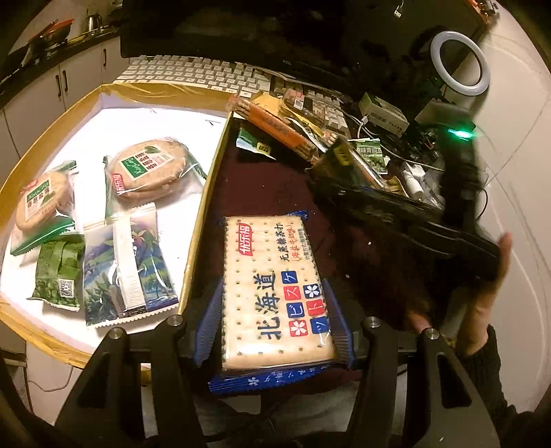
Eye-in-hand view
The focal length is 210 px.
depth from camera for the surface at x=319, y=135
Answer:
About 257 mm from the camera.
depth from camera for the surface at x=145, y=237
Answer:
About 129 mm from the camera.
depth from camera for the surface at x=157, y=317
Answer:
About 107 mm from the camera.
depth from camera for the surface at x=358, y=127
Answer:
About 353 mm from the camera.
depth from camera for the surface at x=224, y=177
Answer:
About 202 mm from the camera.
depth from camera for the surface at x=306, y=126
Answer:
About 249 mm from the camera.
